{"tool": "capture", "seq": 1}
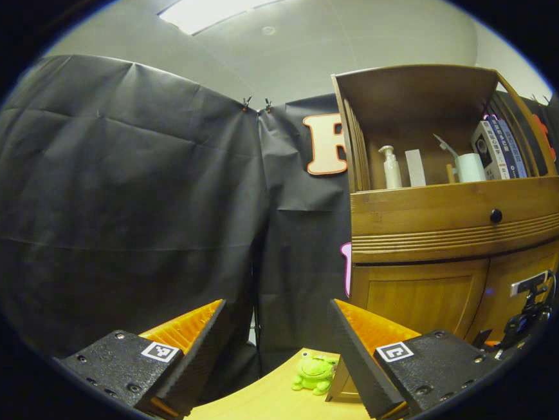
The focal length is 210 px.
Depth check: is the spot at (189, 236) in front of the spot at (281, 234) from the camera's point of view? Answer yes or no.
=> yes
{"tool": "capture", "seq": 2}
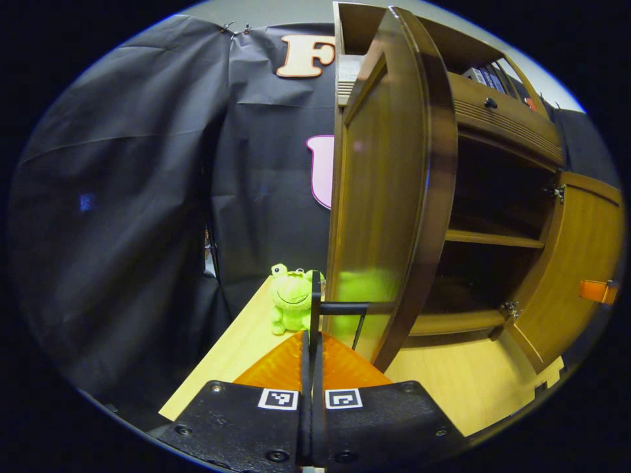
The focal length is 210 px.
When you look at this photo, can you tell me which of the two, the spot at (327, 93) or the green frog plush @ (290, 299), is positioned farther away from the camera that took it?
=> the spot at (327, 93)
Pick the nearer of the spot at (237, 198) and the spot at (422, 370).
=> the spot at (422, 370)
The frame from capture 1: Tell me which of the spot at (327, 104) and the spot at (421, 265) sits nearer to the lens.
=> the spot at (421, 265)
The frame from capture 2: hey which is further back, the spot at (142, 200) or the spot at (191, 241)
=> the spot at (191, 241)
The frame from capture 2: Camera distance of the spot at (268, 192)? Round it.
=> 0.71 meters
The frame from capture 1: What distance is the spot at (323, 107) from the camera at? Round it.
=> 0.81 meters
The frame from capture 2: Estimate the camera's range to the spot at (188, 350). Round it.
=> 0.54 meters
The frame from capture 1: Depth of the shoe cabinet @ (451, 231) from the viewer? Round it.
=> 0.25 meters
